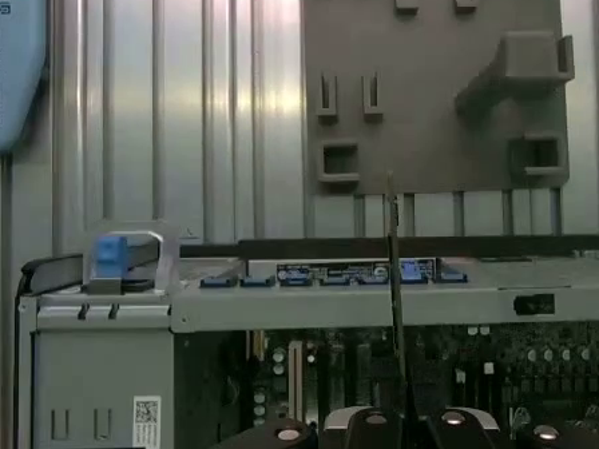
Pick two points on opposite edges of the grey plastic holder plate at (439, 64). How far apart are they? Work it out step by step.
Actual size ≈ 20.0 cm
Edges: (305, 60), (569, 50)
Size in pixels = sqrt((569 - 305)^2 + (60 - 50)^2) = 264 px
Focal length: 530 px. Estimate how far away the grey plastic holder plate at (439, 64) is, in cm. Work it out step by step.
Distance = focal length * actual size / size in pixels = 530 * 20.0 / 264 = 40.2 cm
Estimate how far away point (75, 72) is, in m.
0.418
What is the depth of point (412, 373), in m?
0.146
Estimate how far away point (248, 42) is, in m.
0.424
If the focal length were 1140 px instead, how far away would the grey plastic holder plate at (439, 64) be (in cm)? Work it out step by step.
Distance = focal length * actual size / size in pixels = 1140 * 20.0 / 264 = 86.4 cm
